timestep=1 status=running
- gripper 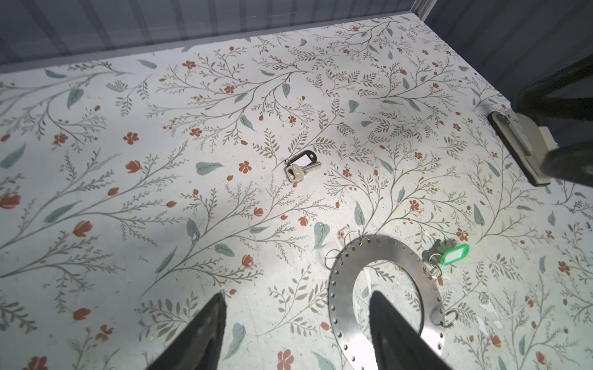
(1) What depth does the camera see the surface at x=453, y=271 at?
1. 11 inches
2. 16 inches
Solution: 1
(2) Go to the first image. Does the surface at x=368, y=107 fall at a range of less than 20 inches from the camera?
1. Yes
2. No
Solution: 1
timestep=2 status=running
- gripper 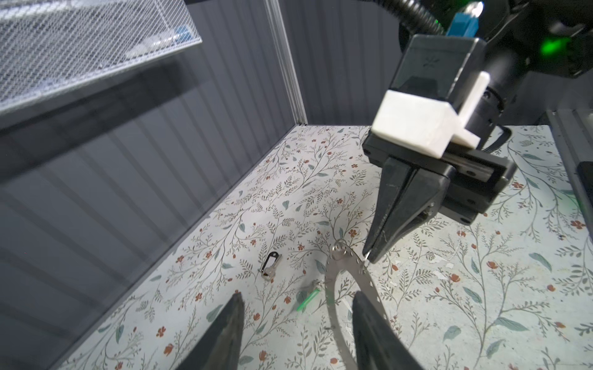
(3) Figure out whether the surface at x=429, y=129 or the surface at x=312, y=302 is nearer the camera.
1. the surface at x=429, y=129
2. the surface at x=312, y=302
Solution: 1
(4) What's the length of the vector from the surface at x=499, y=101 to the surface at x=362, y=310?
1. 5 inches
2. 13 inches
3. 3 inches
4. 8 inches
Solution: 4
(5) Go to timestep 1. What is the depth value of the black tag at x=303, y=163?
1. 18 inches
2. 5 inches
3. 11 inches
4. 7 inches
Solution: 3
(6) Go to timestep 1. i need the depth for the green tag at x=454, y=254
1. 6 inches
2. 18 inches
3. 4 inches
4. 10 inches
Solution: 4
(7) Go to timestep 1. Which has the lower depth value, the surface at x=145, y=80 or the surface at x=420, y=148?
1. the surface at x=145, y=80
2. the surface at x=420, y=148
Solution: 1
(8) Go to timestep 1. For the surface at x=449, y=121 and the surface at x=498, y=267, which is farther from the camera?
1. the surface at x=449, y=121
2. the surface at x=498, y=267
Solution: 1
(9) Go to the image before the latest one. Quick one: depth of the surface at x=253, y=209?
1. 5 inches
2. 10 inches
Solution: 2
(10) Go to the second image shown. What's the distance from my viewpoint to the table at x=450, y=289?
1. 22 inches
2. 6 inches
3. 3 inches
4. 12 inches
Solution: 4
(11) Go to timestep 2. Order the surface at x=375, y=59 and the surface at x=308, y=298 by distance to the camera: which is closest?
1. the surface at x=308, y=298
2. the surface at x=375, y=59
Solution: 1
